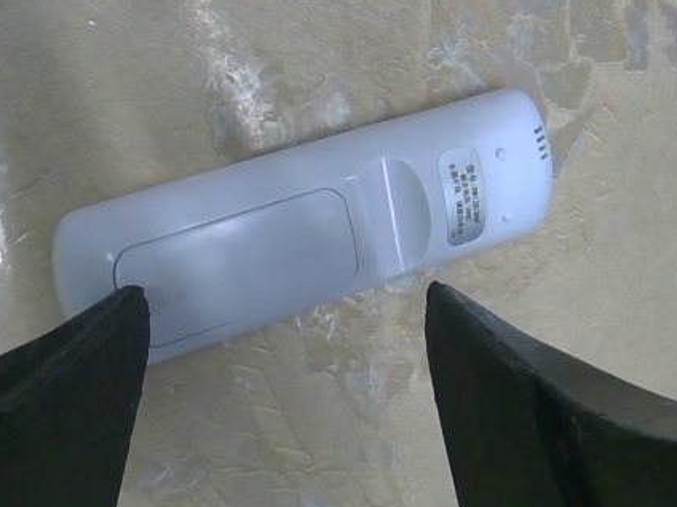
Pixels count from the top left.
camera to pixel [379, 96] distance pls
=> approx. 18.0 centimetres
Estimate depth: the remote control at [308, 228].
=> approx. 16.2 centimetres
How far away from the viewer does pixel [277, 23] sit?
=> approx. 16.3 centimetres
